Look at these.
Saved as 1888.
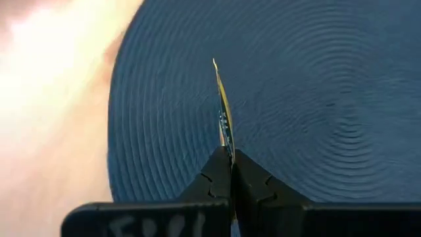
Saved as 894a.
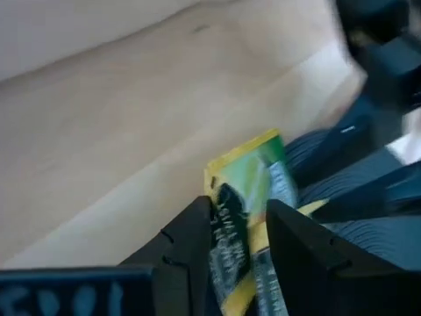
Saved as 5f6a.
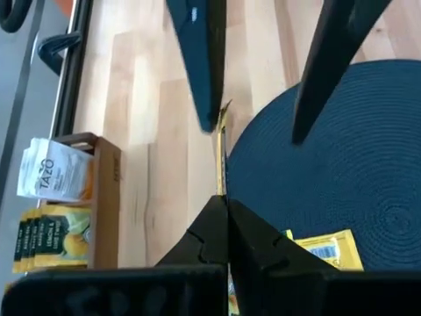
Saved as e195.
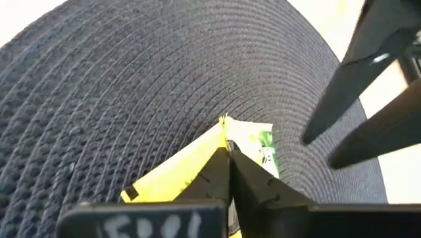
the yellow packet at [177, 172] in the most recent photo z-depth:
10.2 cm
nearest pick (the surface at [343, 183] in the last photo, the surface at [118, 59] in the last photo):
The surface at [118, 59] in the last photo
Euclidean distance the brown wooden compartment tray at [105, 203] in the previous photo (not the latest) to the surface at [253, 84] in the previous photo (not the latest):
24.4 cm
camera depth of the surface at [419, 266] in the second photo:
24.9 cm
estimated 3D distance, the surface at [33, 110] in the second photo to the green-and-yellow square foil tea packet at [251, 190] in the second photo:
9.1 cm
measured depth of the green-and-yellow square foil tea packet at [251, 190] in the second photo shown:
13.0 cm
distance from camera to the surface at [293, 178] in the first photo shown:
16.3 cm
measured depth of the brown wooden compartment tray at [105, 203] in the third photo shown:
34.1 cm
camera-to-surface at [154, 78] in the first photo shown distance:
16.6 cm
